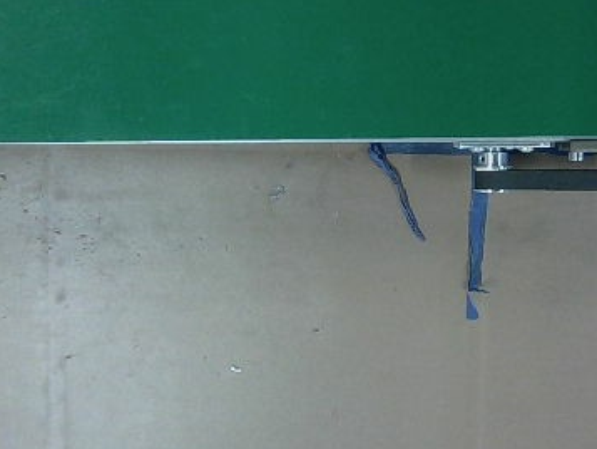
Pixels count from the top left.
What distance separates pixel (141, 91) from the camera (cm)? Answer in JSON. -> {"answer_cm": 38.7}
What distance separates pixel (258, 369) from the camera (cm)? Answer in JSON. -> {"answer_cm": 47.0}
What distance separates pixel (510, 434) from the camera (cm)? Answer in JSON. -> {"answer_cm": 45.8}
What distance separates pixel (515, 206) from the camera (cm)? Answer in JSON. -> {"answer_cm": 44.4}
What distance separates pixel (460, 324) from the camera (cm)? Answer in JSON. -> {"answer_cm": 45.4}
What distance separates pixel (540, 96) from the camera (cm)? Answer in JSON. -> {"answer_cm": 36.8}
